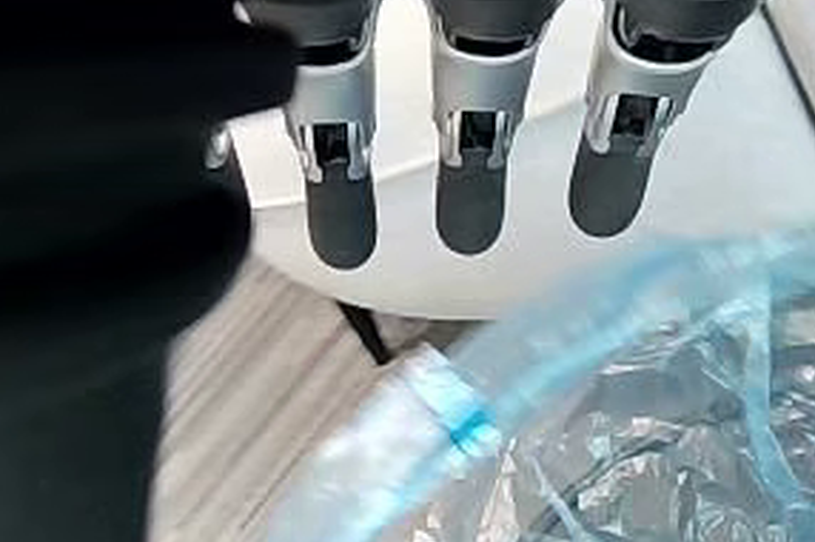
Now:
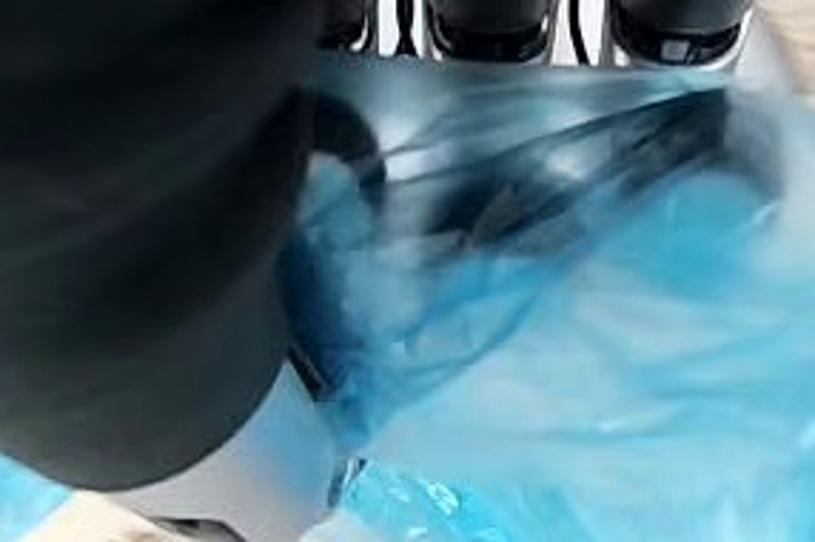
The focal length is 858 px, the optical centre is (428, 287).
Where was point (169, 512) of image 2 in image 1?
on the gripper
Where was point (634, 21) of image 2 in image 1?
on the gripper
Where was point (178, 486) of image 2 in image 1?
on the gripper
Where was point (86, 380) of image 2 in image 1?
on the gripper
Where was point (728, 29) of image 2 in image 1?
on the gripper
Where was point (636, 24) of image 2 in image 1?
on the gripper
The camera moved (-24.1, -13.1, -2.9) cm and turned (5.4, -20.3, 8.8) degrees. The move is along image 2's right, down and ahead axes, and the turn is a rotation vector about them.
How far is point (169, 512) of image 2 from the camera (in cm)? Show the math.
Same point in image 1: it moves with the camera, so can't triangulate
Depth by eye ≈ 9.6 cm
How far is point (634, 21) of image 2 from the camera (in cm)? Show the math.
Same point in image 1: it moves with the camera, so can't triangulate
Depth by eye ≈ 10.0 cm
